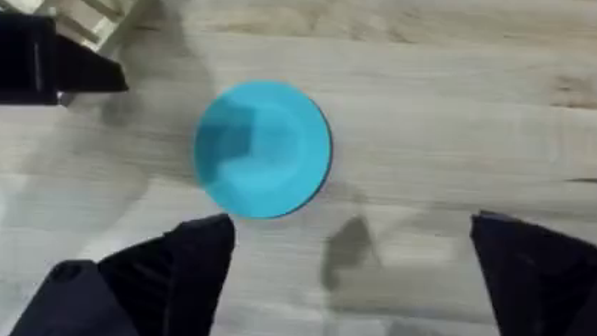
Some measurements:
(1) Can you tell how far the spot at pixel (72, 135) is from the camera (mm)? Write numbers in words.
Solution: Four hundred seventy-five millimetres.
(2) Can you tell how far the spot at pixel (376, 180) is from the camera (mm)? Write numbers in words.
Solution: Four hundred twenty-six millimetres.
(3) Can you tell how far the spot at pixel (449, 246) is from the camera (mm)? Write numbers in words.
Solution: Four hundred nine millimetres.
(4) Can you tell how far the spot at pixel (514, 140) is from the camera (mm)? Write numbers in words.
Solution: Four hundred eleven millimetres.
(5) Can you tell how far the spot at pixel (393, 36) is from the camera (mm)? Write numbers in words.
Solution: Four hundred thirty-nine millimetres.
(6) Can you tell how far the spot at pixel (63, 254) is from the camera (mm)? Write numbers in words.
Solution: Four hundred sixty-two millimetres.
